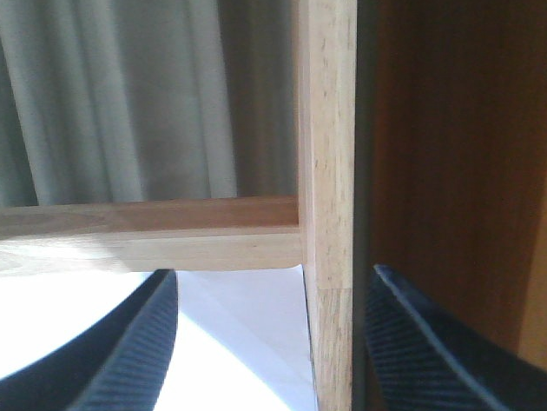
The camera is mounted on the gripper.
Prompt: Straight-line distance, the point at [67, 13] to the point at [345, 312] (mm)? Just the number.
Response: 506

Prompt: Distance from camera: which is greater, the point at [88, 114] or the point at [346, 95]?
Response: point at [88, 114]

Prompt: Which is more close to camera, the point at [141, 361] or the point at [150, 96]?
Response: point at [141, 361]

Prompt: How far does the camera sit from the point at [186, 162] (mm)? Just the number.
Response: 580

Prompt: what is distance of the point at [67, 13] to the camera
(in mm) Just the number.
Response: 509

